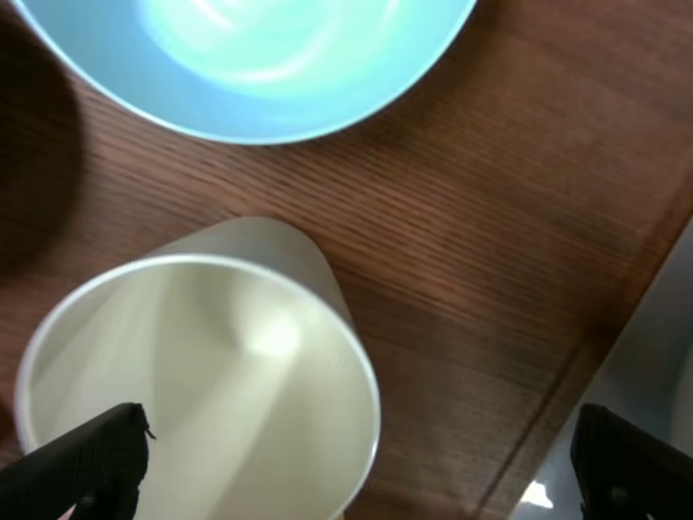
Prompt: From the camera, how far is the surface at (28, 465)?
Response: approx. 6.9 cm

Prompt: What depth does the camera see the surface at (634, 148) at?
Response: approx. 17.1 cm

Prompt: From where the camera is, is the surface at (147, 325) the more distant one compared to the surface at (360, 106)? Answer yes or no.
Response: yes

